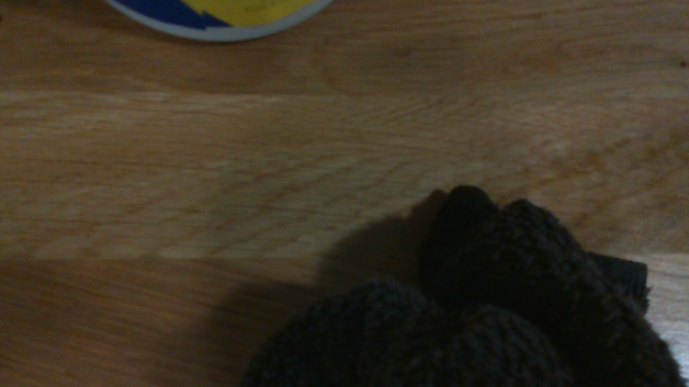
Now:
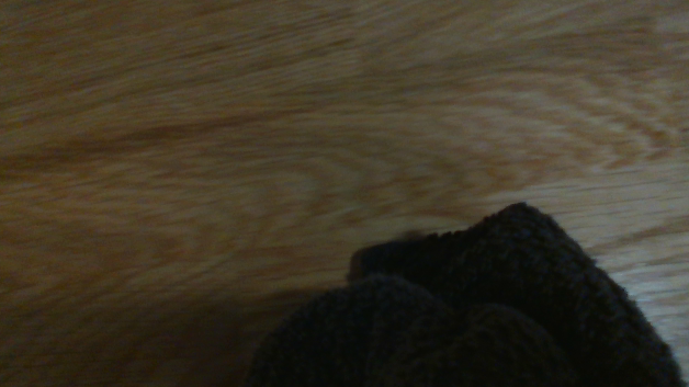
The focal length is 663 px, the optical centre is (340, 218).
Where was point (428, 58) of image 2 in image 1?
out of view
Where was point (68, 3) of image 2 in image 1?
out of view
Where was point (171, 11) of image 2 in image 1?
out of view
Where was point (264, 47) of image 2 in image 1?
out of view
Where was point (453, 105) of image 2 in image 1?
out of view
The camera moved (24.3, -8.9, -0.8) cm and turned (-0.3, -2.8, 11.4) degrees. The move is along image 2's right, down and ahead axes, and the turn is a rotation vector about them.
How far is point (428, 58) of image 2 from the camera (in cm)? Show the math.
In image 1: out of view, so can't triangulate
Depth by eye ≈ 23.0 cm
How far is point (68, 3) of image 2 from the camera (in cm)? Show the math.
In image 1: out of view, so can't triangulate
Depth by eye ≈ 23.4 cm
